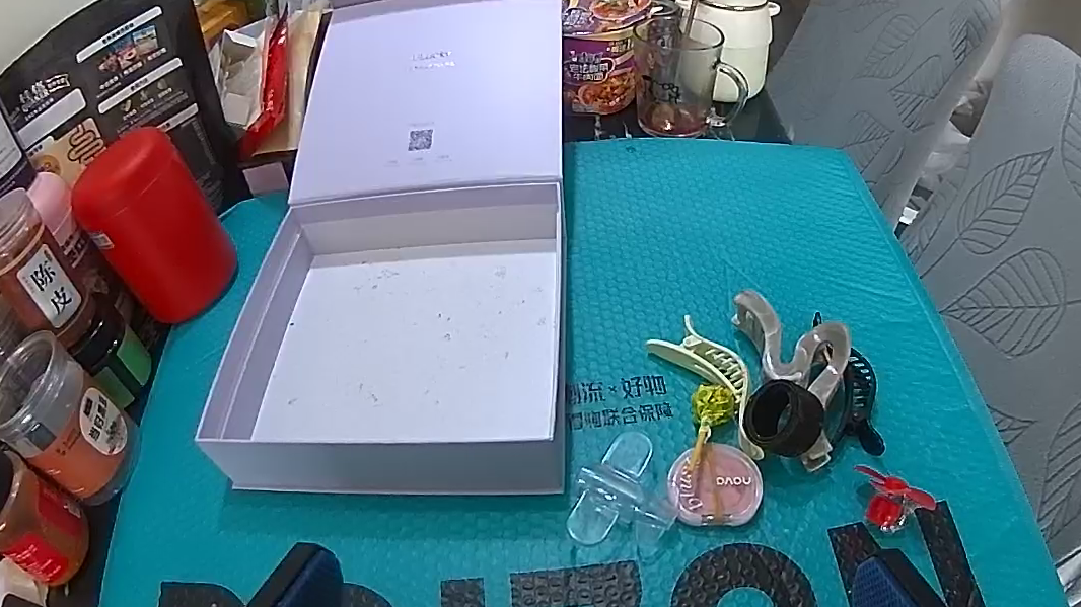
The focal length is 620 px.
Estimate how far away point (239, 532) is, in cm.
34.2
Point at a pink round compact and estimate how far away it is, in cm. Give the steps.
Pixel: (726, 495)
Endpoints: (668, 484), (762, 484)
Size in the image = 762 - 668 = 94 px
Real size ~ 5.4 cm
Distance from the camera = focal length * real size / size in the image = 620 * 5.4 / 94 = 35.6 cm
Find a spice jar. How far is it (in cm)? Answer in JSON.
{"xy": [73, 444], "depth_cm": 31.1}
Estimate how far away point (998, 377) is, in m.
0.46
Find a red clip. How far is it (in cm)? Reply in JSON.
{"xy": [895, 499], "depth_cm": 32.5}
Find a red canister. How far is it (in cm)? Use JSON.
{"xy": [140, 206], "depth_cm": 36.8}
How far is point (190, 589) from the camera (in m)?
0.32
